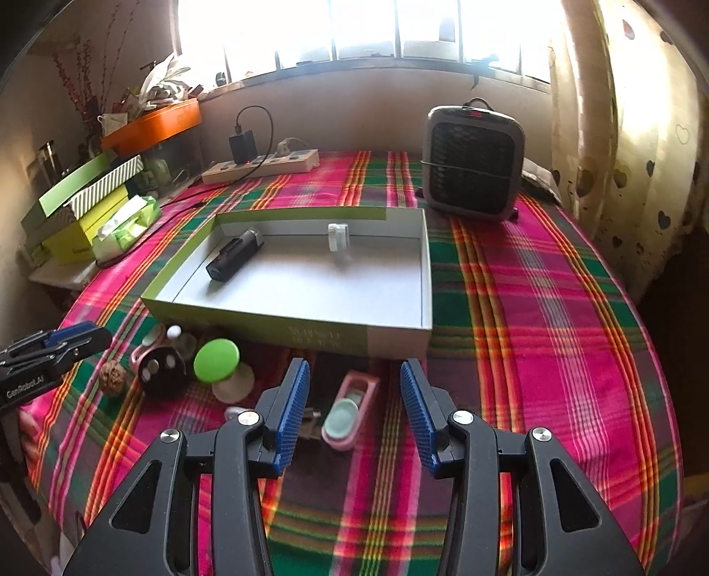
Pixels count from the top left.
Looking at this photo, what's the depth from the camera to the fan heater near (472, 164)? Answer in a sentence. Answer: The fan heater near (472, 164) lies at roughly 25.0 centimetres from the camera.
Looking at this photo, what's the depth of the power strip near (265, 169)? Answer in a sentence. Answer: The power strip near (265, 169) lies at roughly 46.4 centimetres from the camera.
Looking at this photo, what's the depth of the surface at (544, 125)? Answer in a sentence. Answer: The surface at (544, 125) lies at roughly 41.6 centimetres from the camera.
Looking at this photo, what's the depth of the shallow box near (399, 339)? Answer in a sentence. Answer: The shallow box near (399, 339) lies at roughly 16.0 centimetres from the camera.
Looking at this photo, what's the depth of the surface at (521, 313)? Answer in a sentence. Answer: The surface at (521, 313) lies at roughly 19.6 centimetres from the camera.
